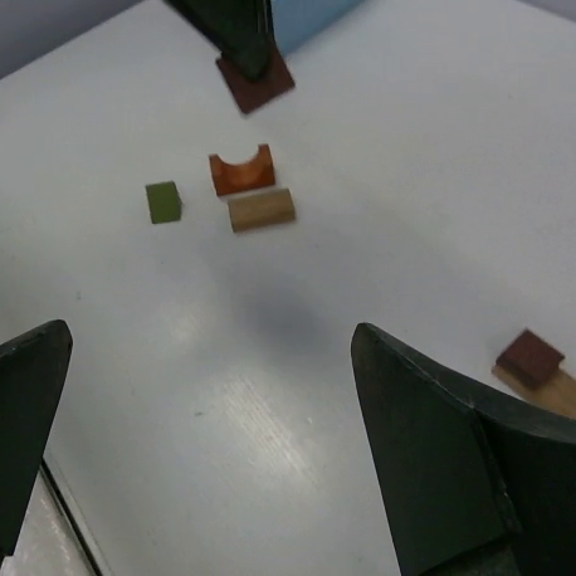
Right or left: which direction should I push the tan rectangle near (562, 399) to widen its gap from the photo's centre line? -> right
Which direction of camera yaw, left or right, would take the dark brown cube near (532, 354) farther from the middle of the image? -> left
